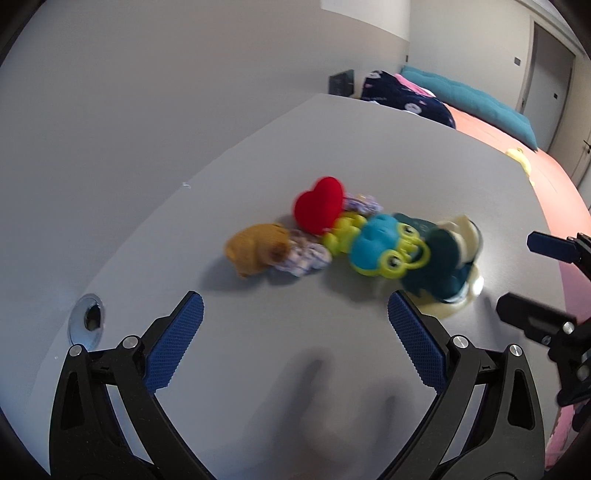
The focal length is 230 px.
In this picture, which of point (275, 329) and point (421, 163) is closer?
point (275, 329)

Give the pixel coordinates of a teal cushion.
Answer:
[480,100]

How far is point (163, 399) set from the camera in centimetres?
10.5

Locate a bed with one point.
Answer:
(512, 143)

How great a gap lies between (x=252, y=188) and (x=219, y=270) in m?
0.10

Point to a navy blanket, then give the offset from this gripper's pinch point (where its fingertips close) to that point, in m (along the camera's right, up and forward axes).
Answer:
[398,92], offset (0.299, 0.455, 0.392)

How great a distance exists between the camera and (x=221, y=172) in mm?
259

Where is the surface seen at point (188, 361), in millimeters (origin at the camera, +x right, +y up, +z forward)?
(-74, -87, 126)

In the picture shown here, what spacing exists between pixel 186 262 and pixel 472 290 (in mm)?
250

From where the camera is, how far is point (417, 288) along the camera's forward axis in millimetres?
152

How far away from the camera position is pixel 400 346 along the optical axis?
13.0 centimetres

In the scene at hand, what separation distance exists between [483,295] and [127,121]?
1.186 feet

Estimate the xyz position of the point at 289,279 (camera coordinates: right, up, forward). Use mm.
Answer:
(-5, -33, 167)

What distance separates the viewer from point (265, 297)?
0.16 m

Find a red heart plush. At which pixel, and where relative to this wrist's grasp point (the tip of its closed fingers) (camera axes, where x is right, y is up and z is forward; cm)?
(320, 208), offset (1.8, 5.5, 4.3)

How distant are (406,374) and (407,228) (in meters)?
0.11

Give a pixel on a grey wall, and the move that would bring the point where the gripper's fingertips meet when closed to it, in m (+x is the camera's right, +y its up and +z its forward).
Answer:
(147, 92), offset (-0.145, 0.175, 0.022)

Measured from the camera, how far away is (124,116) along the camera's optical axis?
5.70 inches

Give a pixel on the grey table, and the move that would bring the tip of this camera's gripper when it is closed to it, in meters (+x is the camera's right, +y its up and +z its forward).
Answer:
(332,141), offset (0.050, 0.167, 0.169)

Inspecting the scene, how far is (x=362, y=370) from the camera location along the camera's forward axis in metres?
0.12

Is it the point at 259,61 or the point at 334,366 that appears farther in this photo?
the point at 259,61

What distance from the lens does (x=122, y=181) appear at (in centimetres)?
17.2

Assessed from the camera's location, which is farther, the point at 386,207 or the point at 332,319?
the point at 386,207
